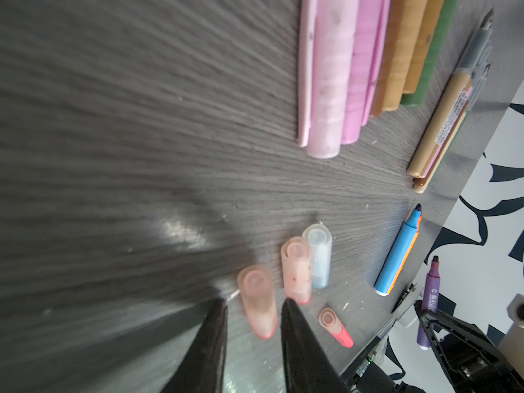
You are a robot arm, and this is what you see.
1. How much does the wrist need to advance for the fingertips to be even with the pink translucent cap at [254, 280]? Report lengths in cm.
0.9 cm
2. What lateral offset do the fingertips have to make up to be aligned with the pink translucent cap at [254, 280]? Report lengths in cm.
Right: 0.2 cm
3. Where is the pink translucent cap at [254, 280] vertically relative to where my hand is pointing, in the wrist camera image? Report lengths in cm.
Up: 0.9 cm
